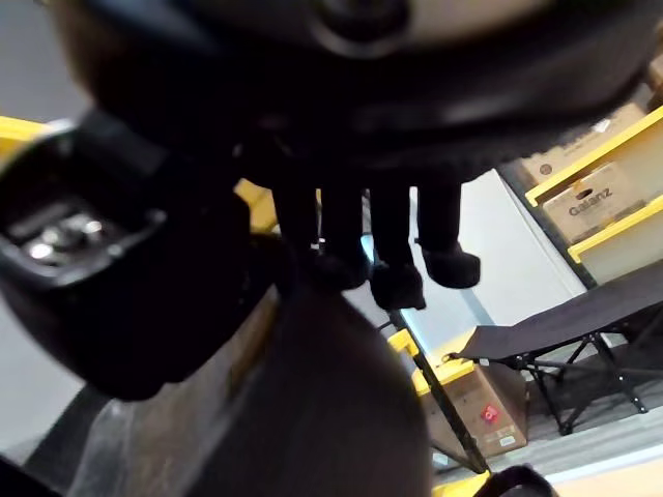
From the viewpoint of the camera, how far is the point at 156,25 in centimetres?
4.3

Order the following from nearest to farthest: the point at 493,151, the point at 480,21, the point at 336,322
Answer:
the point at 480,21, the point at 493,151, the point at 336,322

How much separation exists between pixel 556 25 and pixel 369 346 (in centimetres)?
8.0

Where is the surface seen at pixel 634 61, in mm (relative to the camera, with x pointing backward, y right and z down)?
(-61, 59, -38)

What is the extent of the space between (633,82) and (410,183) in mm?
50

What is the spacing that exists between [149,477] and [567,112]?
110 millimetres

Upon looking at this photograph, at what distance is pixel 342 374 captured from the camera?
0.08 meters

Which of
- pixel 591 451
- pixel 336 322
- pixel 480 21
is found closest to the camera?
pixel 480 21

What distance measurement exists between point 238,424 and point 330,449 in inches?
1.11

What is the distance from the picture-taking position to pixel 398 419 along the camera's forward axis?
0.09 m

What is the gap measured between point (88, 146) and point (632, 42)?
0.10m

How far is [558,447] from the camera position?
1.28 meters

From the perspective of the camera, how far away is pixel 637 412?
3.937 ft

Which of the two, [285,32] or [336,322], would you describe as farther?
[336,322]

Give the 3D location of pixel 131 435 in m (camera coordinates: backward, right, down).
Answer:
(-0.066, -0.043, 0.038)

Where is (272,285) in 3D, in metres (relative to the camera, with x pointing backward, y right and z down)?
(-0.079, -0.016, 0.008)

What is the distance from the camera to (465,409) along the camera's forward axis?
5.207 feet

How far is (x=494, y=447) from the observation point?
154.1 cm

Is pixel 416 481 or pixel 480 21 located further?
pixel 416 481

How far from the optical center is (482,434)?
1562mm

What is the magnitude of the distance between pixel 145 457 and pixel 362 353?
0.06 meters

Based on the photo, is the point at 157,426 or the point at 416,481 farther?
the point at 416,481

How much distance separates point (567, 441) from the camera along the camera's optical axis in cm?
128.8
